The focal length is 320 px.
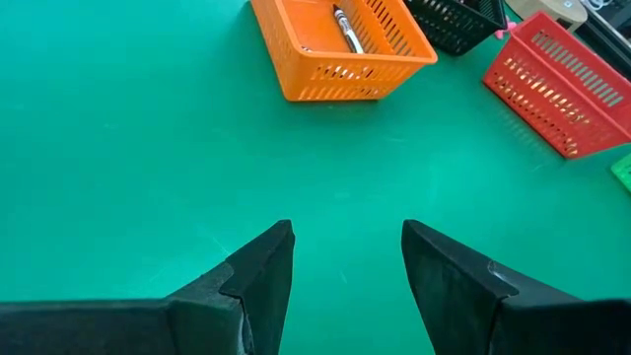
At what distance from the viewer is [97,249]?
15.2 centimetres

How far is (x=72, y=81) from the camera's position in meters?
0.187

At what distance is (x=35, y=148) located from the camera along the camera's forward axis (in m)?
0.163

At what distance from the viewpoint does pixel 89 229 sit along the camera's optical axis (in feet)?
0.507

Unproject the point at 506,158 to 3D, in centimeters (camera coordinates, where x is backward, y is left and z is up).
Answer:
(-30.2, -17.9, 2.1)

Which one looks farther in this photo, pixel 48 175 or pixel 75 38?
pixel 75 38

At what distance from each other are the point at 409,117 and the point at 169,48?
0.199 metres

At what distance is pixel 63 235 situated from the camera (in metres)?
0.150

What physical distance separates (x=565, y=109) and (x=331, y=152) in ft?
0.797

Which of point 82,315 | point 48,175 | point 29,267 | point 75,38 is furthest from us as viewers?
point 75,38

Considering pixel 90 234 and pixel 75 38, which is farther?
pixel 75 38

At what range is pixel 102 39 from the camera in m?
0.208

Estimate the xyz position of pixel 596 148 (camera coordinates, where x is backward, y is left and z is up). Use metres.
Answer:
(-0.304, -0.269, 0.030)

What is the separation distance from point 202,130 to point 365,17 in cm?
17.9

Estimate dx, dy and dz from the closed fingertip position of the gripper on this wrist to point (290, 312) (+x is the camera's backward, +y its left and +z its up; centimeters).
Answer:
(-6.0, 2.5, -5.1)

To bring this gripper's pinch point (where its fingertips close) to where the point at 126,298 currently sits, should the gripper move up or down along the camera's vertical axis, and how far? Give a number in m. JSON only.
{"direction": "down", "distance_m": 0.037}

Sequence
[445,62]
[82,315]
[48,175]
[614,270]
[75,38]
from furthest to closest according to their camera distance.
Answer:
[445,62] > [614,270] > [75,38] > [48,175] > [82,315]

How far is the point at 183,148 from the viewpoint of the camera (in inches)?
7.59

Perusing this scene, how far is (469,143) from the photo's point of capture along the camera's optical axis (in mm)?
294

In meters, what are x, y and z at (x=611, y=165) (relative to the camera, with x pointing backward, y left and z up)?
(-0.354, -0.329, 0.016)

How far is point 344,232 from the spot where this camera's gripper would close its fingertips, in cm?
9.7

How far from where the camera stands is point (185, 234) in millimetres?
170

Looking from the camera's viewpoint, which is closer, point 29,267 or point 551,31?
point 29,267

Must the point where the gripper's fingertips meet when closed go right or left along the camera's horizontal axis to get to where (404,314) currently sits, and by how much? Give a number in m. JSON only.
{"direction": "right", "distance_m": 0.042}

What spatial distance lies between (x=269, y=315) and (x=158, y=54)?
210mm

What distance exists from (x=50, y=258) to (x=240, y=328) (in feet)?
0.454

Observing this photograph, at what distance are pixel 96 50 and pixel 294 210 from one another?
163mm
